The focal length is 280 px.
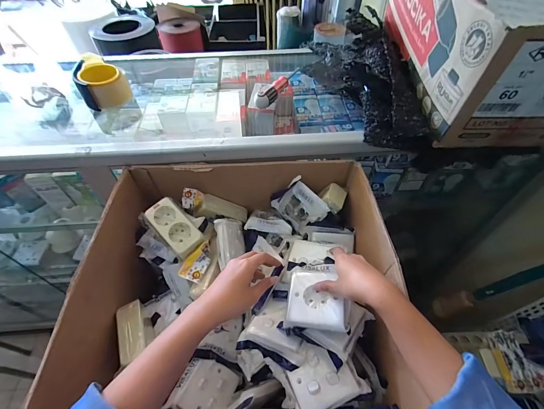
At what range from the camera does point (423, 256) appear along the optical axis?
1.103 meters

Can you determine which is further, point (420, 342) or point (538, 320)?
point (538, 320)

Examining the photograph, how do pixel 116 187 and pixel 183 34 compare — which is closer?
pixel 116 187

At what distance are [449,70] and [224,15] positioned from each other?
91.17 inches

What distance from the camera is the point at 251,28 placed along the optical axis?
6.455 ft

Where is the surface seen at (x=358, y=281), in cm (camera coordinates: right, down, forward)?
(10.9, 9.8, 35.5)

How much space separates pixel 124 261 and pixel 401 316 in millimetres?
476

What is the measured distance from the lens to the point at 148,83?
80.6 cm

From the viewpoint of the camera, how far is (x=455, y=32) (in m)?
0.413

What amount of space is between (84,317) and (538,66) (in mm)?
712

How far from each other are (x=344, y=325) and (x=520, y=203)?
678 mm

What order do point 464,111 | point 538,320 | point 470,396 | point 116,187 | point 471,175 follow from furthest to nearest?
1. point 471,175
2. point 538,320
3. point 116,187
4. point 464,111
5. point 470,396

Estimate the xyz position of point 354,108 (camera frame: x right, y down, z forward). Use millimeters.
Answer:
(206, -238, 698)

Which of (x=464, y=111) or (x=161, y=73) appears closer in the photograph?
(x=464, y=111)

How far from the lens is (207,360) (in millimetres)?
489

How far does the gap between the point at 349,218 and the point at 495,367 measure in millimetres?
428

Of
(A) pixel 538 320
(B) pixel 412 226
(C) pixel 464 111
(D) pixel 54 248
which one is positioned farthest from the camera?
(B) pixel 412 226

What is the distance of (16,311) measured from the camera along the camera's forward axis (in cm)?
131.7

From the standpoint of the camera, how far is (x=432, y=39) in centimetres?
47.4

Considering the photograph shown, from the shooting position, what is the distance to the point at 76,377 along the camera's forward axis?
15.59 inches

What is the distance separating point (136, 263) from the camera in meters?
0.566

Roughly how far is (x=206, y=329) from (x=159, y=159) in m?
0.344

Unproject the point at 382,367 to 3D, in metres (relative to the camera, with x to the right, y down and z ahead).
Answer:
(0.167, 0.246, 0.422)
